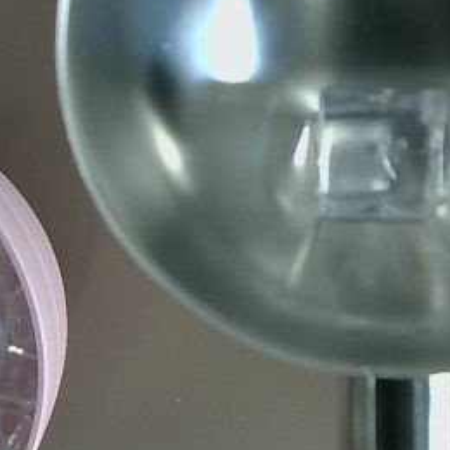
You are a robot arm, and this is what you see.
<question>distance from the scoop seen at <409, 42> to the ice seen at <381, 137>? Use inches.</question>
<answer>Roughly 0.7 in.</answer>
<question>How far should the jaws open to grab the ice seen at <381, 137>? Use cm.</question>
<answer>About 2.0 cm across.</answer>
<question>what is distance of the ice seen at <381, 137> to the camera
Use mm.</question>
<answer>Estimated at 129 mm.</answer>
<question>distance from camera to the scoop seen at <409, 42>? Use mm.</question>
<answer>About 134 mm.</answer>
